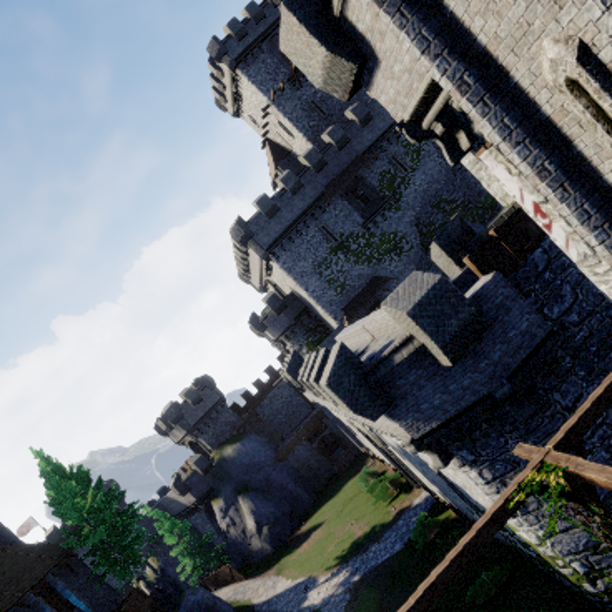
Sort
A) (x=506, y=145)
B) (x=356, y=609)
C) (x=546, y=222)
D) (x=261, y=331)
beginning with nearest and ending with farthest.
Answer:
(x=506, y=145), (x=546, y=222), (x=356, y=609), (x=261, y=331)

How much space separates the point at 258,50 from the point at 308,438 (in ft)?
129

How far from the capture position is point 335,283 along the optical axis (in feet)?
160

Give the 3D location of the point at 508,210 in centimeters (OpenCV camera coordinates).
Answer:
(656, -297, 1750)

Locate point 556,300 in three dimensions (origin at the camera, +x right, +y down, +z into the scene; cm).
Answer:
(708, -9, 1488)

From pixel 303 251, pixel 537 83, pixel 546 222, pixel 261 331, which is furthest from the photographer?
pixel 261 331

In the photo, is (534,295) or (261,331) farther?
(261,331)

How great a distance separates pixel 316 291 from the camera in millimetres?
48534

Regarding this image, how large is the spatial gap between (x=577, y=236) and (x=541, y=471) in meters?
4.65

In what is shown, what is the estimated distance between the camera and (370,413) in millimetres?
14793

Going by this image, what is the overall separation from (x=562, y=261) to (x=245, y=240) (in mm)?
35692

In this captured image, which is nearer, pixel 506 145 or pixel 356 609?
pixel 506 145

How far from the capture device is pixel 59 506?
35.1 m

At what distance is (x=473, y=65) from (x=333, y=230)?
4034 cm

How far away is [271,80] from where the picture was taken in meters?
56.7

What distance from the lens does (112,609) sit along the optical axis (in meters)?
35.0

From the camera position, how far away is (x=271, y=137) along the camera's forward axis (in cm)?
6323

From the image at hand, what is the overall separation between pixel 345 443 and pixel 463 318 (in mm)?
43962

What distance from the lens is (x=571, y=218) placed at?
9316 millimetres

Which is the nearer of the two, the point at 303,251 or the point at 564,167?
the point at 564,167

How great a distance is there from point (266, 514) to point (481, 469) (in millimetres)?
39193

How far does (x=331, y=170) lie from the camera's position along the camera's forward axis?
163ft

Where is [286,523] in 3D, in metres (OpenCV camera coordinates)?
(-1.83, 21.26, 49.51)
